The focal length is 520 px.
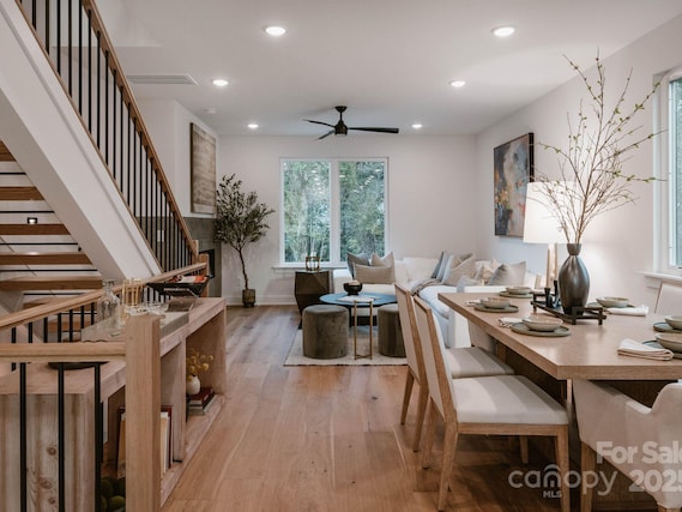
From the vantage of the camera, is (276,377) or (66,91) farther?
(276,377)

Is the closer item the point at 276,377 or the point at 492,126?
the point at 276,377

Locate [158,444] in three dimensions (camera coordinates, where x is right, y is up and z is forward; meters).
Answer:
(-0.52, -0.54, 1.49)

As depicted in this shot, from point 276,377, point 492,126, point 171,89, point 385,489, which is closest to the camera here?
point 385,489

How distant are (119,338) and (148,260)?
1.63 m

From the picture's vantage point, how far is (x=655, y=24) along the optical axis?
3.69m

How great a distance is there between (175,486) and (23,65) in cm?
203

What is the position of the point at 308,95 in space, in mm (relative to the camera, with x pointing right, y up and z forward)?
(-350, 1739, 5622)

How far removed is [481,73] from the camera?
4.87 m

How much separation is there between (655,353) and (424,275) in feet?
19.0

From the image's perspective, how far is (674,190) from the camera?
12.3 feet

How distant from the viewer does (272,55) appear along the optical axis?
4.34 m

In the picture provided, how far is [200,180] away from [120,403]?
4333mm

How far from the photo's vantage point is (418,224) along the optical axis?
27.0 feet

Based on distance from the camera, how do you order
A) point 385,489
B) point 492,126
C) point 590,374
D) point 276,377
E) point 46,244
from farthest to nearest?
point 492,126 → point 276,377 → point 46,244 → point 385,489 → point 590,374

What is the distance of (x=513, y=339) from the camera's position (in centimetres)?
214

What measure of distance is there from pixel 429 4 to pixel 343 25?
652mm

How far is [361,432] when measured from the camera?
123 inches

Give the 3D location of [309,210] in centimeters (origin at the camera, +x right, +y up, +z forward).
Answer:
(-49, 72, 823)

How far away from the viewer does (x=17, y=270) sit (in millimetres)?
3933

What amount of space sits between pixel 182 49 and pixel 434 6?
2.06 metres

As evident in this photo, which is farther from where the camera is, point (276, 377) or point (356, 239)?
point (356, 239)

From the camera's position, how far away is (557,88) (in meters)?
5.29
